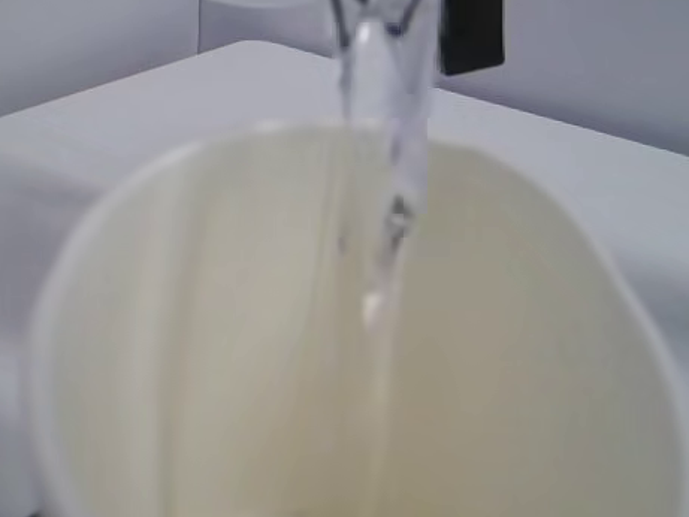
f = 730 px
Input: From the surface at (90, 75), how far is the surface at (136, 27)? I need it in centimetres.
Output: approximately 6 cm
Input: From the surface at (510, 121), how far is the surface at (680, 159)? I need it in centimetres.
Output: approximately 13 cm
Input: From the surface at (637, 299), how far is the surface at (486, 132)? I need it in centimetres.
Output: approximately 23 cm
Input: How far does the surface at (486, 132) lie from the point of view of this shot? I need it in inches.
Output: approximately 22 in
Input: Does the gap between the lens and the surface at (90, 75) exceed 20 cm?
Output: yes
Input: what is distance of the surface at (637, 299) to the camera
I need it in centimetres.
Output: approximately 37 cm
